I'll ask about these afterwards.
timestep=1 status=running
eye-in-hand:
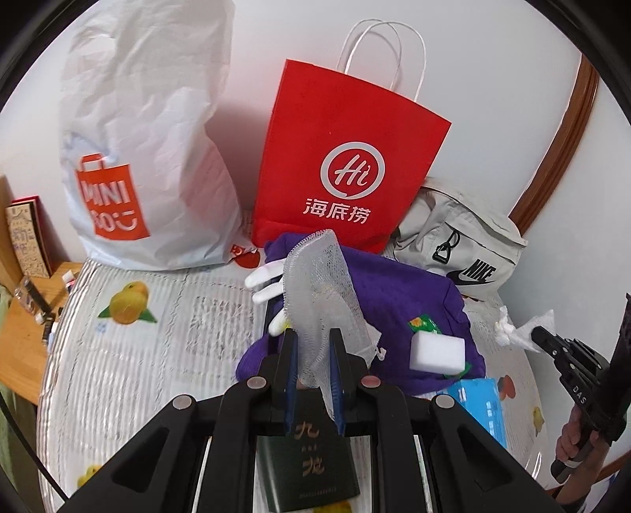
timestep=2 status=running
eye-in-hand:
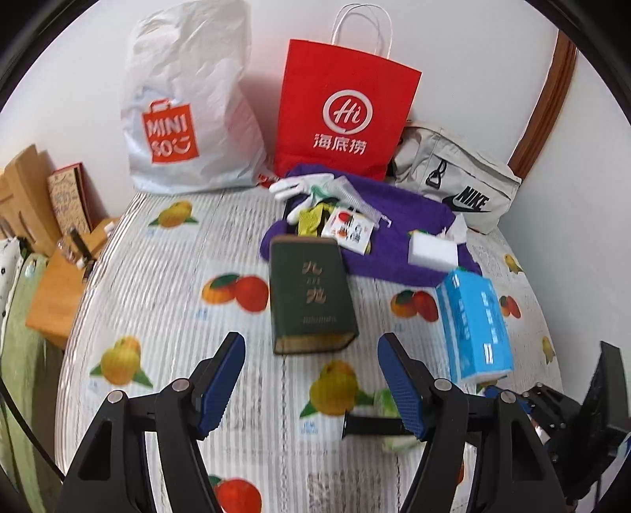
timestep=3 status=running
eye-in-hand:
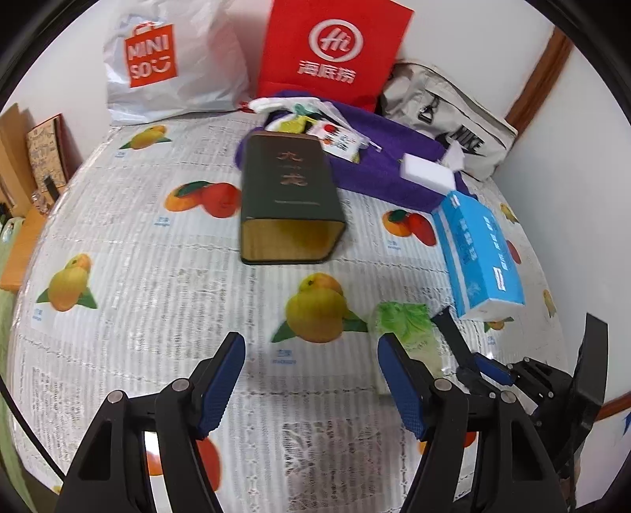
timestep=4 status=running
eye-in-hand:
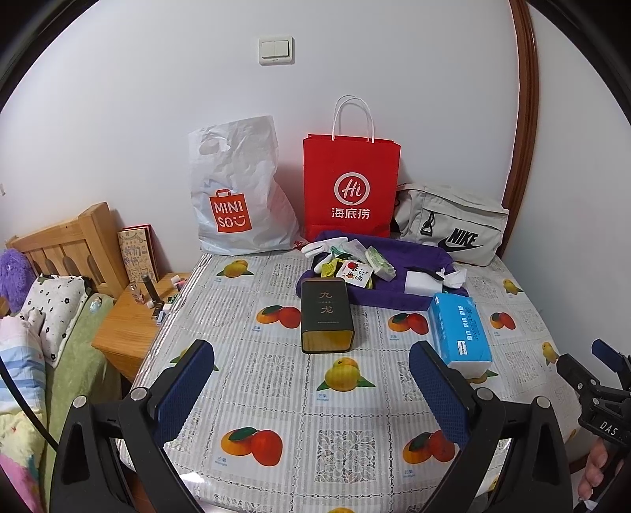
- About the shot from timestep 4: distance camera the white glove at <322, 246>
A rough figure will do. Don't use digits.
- Fifty-five centimetres
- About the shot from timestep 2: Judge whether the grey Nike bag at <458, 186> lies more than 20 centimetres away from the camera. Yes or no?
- Yes
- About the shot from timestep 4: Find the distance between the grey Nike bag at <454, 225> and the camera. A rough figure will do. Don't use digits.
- Fifty-four centimetres
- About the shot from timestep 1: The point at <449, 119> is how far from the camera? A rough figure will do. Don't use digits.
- Thirty-four centimetres
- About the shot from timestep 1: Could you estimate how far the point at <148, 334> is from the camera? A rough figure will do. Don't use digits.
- Twenty-three centimetres
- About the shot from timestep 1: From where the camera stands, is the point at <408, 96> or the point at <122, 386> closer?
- The point at <122, 386>
